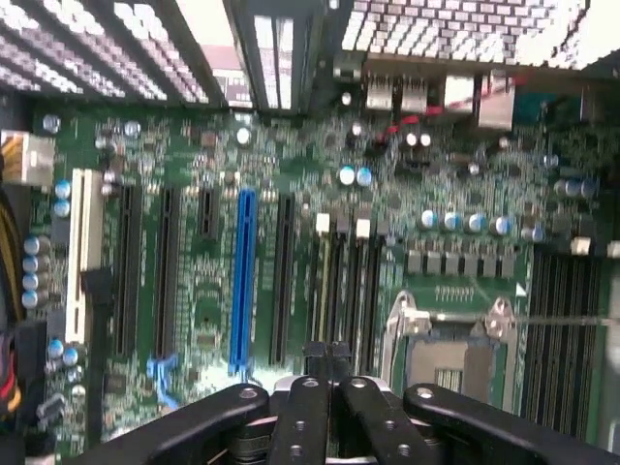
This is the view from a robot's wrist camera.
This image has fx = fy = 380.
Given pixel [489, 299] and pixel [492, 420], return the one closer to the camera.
pixel [492, 420]
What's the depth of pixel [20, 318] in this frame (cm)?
~19.7 cm
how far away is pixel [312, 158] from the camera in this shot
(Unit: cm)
~20.6 cm
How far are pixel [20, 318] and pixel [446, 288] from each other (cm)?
~22.7 cm
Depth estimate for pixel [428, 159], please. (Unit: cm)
~19.9 cm
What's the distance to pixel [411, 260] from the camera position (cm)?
~20.5 cm
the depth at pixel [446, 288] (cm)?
~21.1 cm
